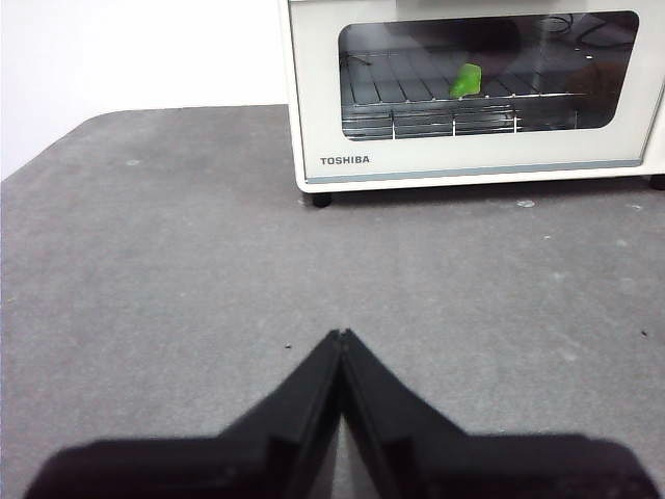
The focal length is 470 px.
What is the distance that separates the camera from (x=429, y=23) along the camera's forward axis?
1.132 ft

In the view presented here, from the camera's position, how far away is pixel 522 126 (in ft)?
1.28

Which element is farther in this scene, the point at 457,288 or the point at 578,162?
the point at 578,162

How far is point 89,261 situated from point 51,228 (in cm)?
8.5

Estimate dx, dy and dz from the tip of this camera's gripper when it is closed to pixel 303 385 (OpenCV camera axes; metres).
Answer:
(-0.008, -0.002, -0.027)

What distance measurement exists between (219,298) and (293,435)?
0.27 meters

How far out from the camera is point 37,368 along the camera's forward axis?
29.0cm

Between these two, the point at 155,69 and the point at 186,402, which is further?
the point at 155,69

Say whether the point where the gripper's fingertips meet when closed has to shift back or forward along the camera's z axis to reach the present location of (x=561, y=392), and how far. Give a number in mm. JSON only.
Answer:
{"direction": "forward", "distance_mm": 134}

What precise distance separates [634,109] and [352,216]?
24.4 centimetres

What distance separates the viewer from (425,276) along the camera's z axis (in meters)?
0.35

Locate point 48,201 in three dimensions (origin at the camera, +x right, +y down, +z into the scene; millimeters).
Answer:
(-298, -50, 483)

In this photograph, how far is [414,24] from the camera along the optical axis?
34.5 cm

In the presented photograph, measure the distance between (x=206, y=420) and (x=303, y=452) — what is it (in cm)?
19.8

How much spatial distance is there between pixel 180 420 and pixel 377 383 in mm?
194

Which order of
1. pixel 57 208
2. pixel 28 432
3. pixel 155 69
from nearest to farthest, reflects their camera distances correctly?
pixel 28 432 < pixel 57 208 < pixel 155 69

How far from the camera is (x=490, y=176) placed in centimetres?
40.8

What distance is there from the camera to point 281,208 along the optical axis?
0.45 metres

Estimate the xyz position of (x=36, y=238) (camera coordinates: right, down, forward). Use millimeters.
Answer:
(-269, -10, 421)

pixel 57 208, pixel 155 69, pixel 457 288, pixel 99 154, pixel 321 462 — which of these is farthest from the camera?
pixel 155 69

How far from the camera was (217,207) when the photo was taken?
455 mm

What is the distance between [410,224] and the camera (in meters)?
0.41

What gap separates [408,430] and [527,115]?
366mm

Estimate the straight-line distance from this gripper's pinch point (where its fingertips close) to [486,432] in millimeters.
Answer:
150

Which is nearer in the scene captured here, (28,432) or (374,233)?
(28,432)

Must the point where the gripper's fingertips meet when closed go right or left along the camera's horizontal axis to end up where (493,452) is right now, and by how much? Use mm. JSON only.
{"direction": "right", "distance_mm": 16}

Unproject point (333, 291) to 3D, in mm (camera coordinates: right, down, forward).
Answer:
(-5, 30, 338)
